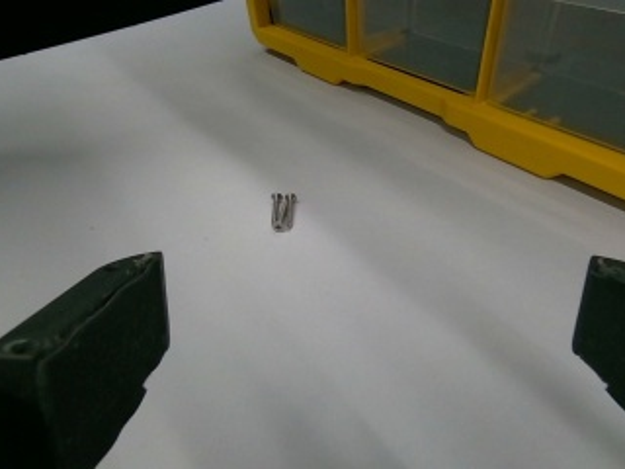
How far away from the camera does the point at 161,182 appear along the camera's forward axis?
28.4 cm

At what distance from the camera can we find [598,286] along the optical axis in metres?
0.081

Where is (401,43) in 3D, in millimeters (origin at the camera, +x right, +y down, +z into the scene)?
(64, -136, 300)

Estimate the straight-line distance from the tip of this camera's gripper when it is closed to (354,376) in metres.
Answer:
0.077

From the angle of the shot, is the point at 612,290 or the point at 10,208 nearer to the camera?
the point at 612,290

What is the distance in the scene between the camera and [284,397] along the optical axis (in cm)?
16.7

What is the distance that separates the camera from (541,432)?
0.145 m

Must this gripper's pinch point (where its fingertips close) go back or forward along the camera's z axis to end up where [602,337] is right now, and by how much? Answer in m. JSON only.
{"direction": "back", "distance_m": 0.030}

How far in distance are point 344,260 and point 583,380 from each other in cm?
11.2

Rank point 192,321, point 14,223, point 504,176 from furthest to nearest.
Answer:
point 14,223
point 504,176
point 192,321

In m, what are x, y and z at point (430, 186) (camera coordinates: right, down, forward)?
(0.070, -0.028, 0.249)

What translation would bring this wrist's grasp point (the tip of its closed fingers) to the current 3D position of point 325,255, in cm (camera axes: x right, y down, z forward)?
(-0.6, 0.4, 10.8)

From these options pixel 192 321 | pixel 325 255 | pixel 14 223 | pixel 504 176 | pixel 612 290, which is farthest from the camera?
pixel 14 223

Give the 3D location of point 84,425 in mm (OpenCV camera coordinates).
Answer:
(-32, 27, 62)

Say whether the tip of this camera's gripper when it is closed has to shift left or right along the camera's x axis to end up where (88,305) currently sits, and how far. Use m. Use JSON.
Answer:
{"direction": "left", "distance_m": 0.046}

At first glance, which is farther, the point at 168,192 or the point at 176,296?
the point at 168,192

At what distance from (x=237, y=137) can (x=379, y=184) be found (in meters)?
0.119

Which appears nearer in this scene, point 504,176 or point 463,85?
point 504,176

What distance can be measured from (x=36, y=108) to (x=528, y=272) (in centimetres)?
42.3

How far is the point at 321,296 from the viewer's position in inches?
7.90

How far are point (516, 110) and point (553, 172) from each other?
0.044 m

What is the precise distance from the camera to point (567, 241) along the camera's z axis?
20.6cm

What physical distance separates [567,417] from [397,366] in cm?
6.2

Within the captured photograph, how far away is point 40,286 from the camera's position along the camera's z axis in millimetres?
227

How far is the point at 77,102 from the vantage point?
392 millimetres

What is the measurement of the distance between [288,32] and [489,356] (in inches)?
13.42

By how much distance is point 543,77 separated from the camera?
0.227m
